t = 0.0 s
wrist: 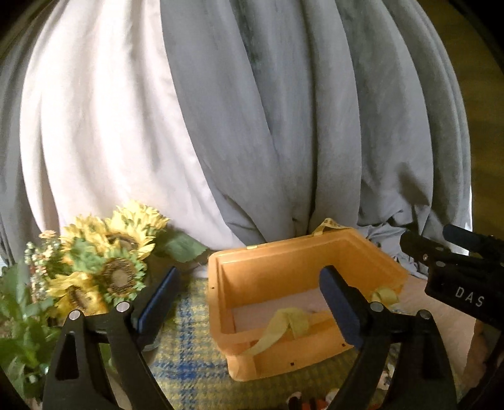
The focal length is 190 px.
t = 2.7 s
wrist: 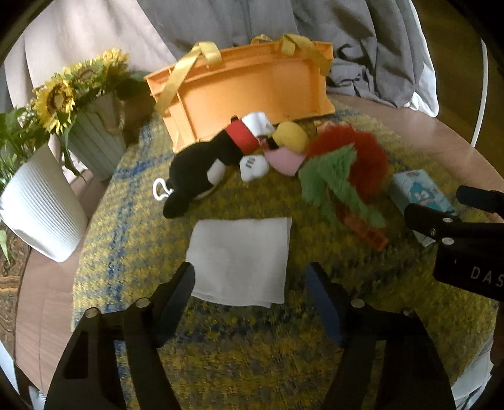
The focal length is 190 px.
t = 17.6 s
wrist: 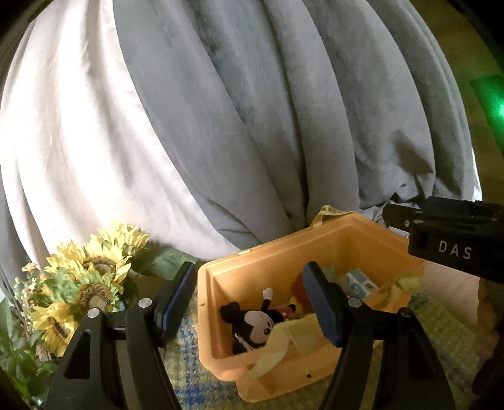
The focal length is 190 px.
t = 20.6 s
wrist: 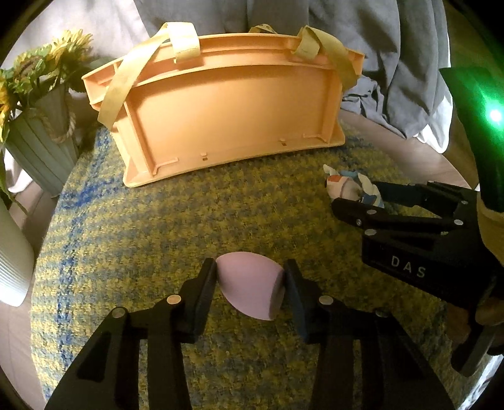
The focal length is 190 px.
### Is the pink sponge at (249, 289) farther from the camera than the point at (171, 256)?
No

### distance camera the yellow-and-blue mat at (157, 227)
16.0 centimetres

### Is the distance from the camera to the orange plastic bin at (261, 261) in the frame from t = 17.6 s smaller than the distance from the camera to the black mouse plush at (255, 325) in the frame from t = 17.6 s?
No

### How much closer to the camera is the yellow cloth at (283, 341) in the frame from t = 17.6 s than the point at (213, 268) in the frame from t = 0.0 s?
16.3 centimetres

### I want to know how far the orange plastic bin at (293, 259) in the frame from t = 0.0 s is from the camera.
35.7 centimetres

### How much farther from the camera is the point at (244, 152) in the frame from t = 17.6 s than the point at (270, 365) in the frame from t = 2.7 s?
18.7 centimetres

